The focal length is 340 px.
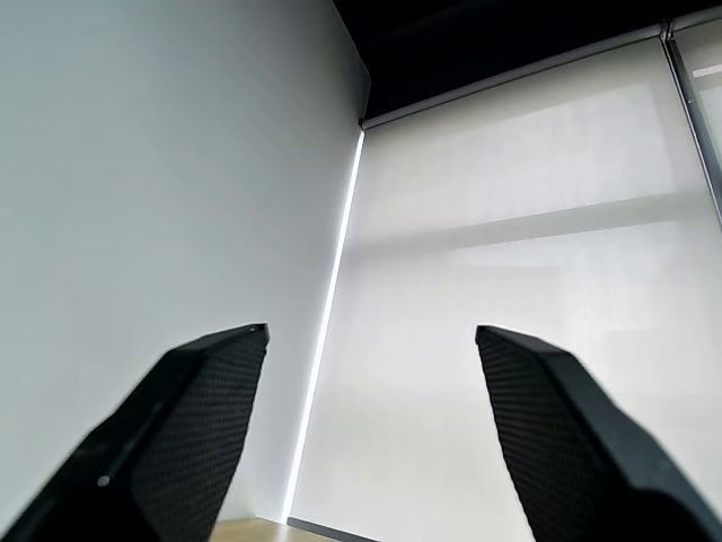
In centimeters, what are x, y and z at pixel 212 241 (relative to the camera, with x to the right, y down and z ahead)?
(-34.4, -12.0, 75.9)

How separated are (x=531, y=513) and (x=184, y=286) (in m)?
0.757

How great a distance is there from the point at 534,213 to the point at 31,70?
106.2cm

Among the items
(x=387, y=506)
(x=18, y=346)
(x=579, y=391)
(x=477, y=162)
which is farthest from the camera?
(x=477, y=162)

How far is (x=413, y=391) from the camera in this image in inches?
35.76

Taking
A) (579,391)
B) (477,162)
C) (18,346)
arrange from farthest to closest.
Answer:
(477,162) > (18,346) > (579,391)

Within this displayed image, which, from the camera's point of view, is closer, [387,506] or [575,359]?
[575,359]

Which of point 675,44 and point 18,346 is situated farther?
point 675,44

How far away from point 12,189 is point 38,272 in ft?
0.395

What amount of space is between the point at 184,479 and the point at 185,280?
0.734 meters

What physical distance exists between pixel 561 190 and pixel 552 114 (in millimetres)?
270

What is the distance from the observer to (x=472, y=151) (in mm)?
1097

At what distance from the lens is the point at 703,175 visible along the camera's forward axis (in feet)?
2.626

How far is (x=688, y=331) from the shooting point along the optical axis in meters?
0.716

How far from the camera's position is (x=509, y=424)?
0.268 feet

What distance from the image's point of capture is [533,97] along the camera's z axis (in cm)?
107.4

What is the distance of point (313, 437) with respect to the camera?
975 mm

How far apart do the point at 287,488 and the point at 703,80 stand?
5.075 ft

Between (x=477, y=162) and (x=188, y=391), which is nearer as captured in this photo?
(x=188, y=391)

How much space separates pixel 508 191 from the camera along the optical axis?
0.996m

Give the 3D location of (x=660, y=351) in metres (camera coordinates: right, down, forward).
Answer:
(0.624, 0.120, 0.725)

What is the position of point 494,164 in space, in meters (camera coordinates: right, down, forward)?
(0.391, -0.400, 1.048)

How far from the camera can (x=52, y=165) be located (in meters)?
0.514
